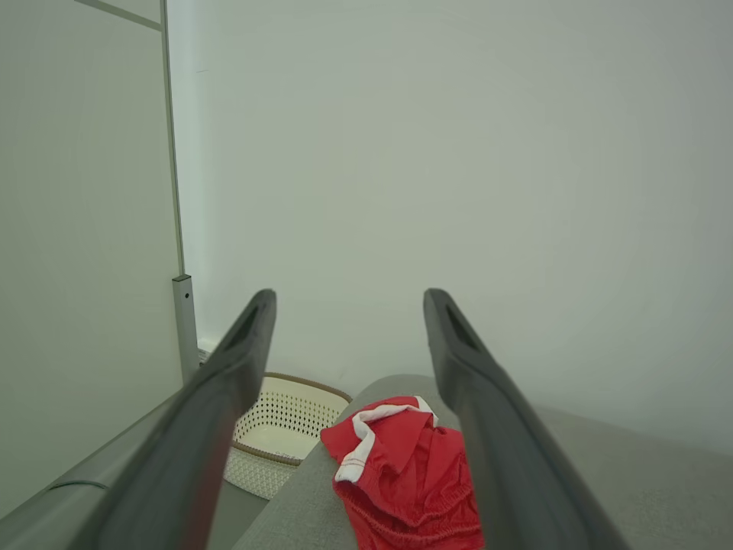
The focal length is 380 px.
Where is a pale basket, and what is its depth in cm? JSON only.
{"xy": [300, 406], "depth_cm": 81.3}
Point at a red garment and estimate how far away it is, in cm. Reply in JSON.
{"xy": [402, 482], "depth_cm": 31.9}
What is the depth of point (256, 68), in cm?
74.5
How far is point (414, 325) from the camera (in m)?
0.69
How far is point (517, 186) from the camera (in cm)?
58.4
